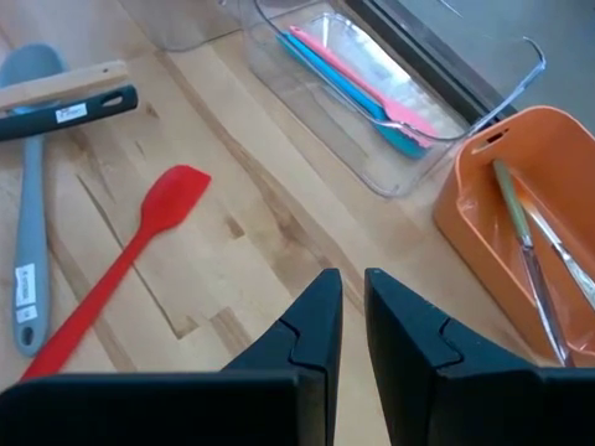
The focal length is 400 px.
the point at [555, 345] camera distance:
27.4 cm
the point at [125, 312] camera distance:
30.4 cm
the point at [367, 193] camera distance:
37.4 cm
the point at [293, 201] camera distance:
36.2 cm
